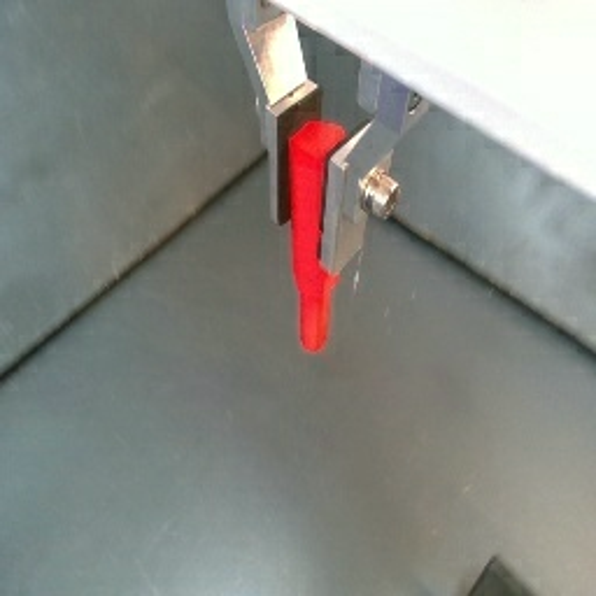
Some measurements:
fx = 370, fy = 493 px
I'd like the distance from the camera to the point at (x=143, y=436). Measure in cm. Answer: Somewhere near 22.7 cm.
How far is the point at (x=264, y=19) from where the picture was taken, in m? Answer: 0.116 m from the camera.
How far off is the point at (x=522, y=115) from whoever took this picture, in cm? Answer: Estimated at 6.0 cm.
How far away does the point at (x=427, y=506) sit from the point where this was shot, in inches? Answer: Maybe 8.0 in.
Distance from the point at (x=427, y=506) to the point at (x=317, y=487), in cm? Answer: ~6.1 cm
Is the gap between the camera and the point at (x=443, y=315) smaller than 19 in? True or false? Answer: true
